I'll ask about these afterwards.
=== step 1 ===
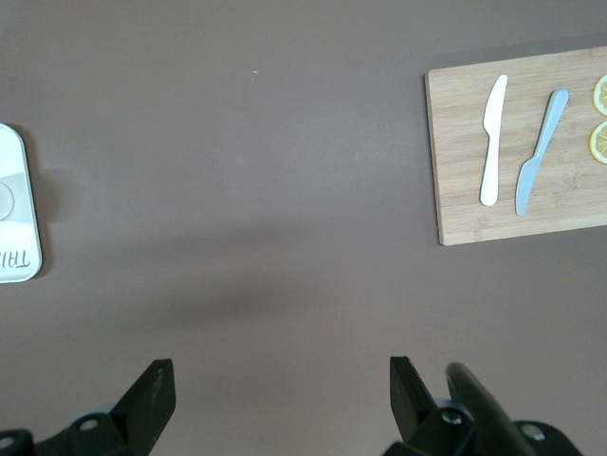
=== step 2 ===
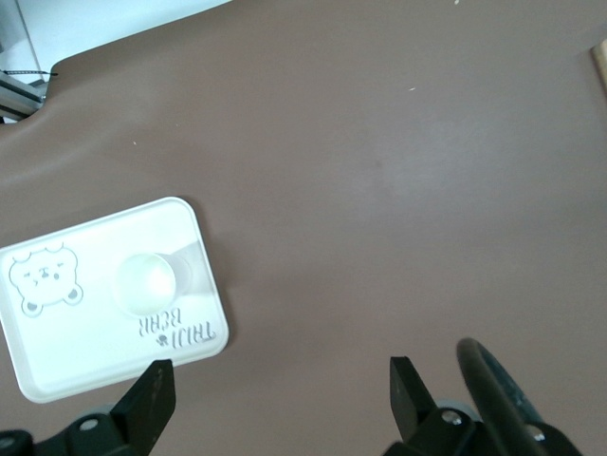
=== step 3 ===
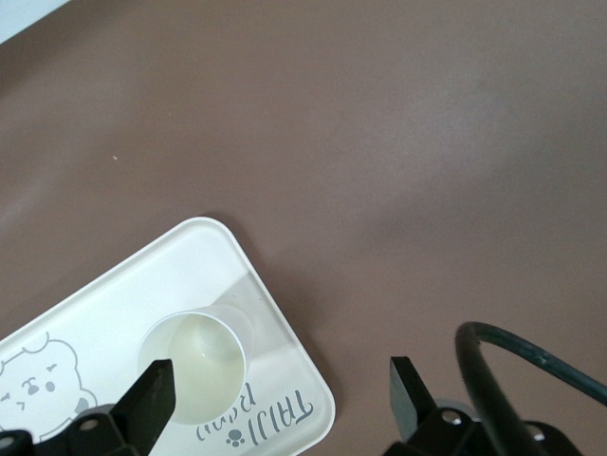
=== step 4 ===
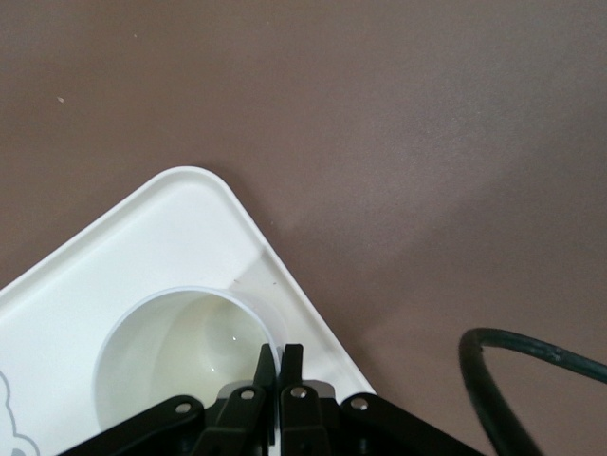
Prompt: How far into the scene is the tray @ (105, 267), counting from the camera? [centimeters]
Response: 22.8cm

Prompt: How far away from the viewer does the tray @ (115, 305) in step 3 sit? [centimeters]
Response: 33.1cm

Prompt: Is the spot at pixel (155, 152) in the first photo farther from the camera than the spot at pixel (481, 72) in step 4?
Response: yes

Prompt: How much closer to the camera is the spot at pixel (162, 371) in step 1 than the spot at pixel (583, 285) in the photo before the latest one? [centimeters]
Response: 17.3cm

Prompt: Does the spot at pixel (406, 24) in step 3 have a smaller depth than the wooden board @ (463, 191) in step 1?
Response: yes

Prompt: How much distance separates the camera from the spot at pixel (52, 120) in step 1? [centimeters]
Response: 50.1cm

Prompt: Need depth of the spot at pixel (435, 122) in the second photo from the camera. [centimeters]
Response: 48.1cm

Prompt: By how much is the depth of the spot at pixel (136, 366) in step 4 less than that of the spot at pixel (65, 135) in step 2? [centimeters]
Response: 35.1cm

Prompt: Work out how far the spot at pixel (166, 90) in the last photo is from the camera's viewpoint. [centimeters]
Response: 23.9cm

